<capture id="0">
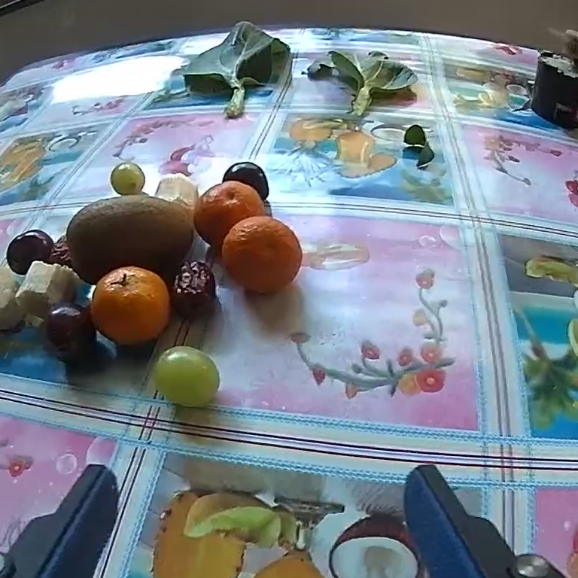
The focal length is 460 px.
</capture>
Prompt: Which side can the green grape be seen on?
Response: Left.

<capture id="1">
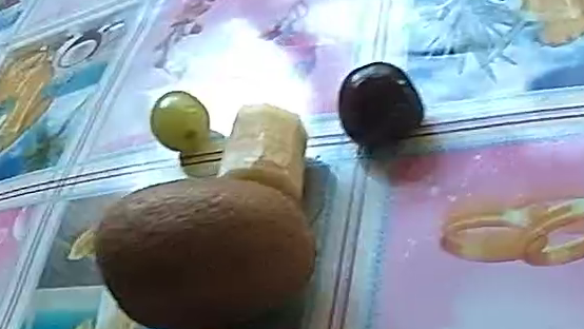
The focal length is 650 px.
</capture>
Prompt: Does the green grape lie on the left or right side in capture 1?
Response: Left.

